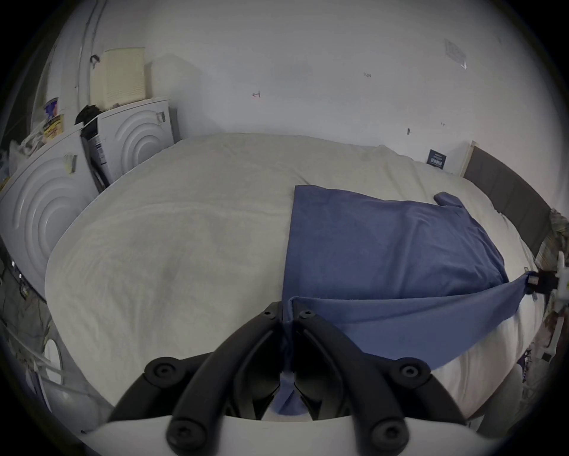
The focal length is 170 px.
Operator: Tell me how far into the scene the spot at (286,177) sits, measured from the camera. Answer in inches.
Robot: Maybe 16.3 in.
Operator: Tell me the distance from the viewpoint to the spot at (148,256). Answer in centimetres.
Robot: I'd estimate 22.1 cm.
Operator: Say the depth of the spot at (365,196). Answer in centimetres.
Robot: Approximately 36.9 cm.
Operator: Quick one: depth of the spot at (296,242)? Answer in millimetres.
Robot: I'd say 260 mm.
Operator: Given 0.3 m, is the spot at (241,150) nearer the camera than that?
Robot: No
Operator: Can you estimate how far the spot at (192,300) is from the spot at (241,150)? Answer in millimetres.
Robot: Approximately 567 mm.
